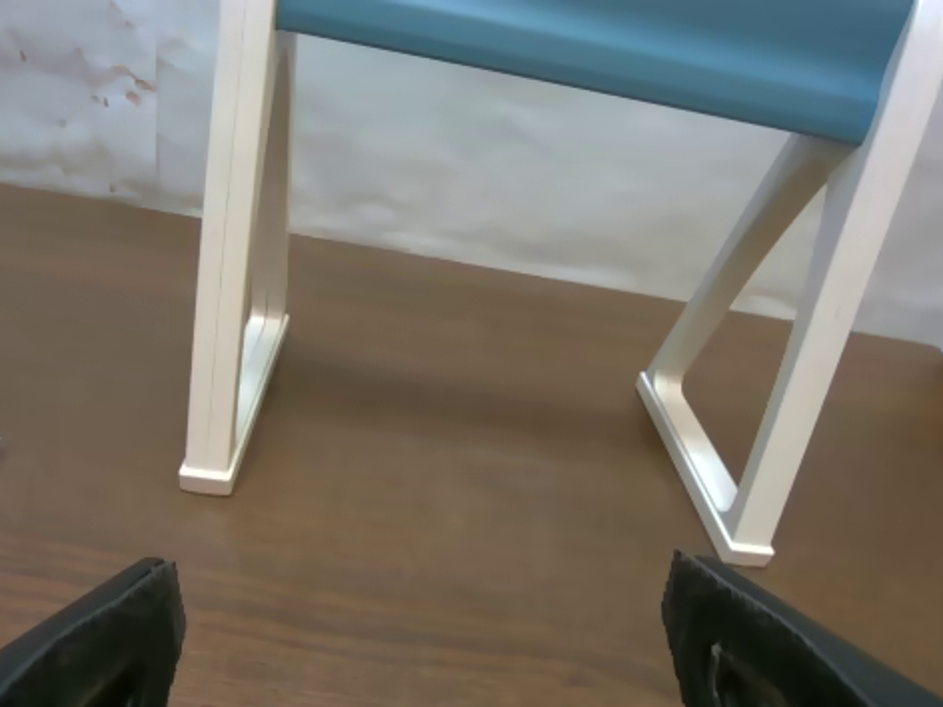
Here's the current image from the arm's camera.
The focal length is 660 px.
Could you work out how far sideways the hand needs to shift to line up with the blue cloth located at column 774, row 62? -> Just about 14.5 cm right.
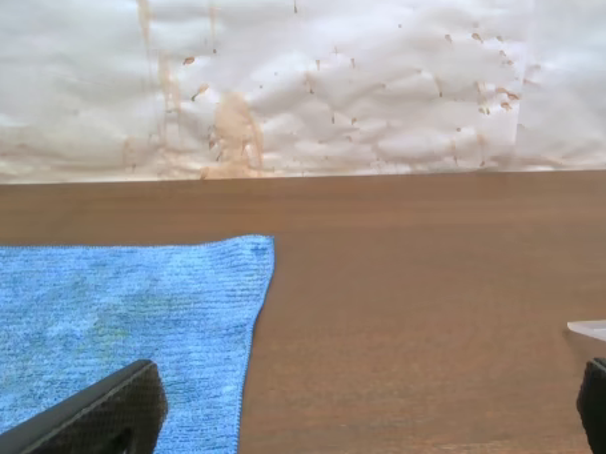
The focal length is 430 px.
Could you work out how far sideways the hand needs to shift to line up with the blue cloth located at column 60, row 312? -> Just about 26.8 cm left.
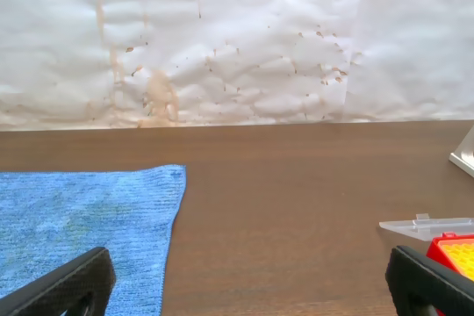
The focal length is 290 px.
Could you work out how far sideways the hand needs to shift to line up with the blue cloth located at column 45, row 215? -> Just about 26.8 cm left.
